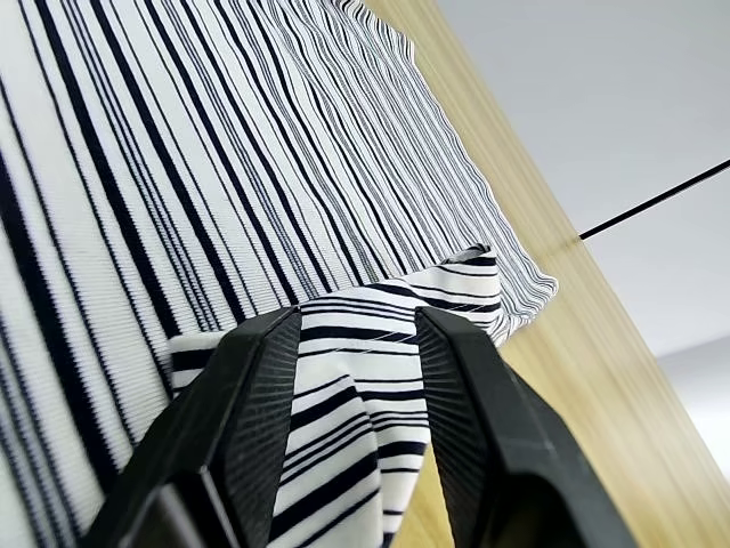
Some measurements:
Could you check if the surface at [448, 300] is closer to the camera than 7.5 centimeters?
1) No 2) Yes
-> 1
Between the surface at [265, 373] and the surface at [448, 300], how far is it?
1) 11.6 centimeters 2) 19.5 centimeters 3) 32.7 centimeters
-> 1
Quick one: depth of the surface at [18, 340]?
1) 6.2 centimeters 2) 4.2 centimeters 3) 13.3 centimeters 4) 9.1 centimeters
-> 1
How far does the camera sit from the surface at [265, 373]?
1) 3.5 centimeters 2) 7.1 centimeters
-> 2
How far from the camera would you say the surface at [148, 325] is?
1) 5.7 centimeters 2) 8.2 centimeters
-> 2
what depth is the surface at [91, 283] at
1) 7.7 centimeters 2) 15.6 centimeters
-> 1
